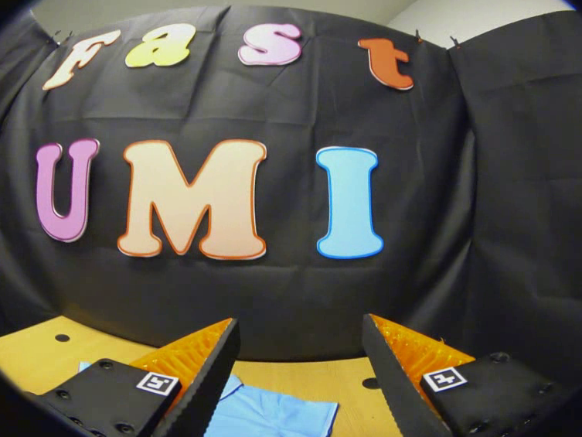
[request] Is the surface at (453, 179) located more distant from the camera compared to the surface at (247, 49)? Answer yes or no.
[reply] Yes
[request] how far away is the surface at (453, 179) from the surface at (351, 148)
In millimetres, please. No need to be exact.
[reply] About 372 mm
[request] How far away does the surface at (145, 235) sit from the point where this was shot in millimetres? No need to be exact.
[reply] About 496 mm
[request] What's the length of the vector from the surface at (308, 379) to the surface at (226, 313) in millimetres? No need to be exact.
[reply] About 277 mm
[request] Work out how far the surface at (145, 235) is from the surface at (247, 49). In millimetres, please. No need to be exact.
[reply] About 657 mm
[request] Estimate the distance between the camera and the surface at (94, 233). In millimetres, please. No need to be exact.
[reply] About 461 mm
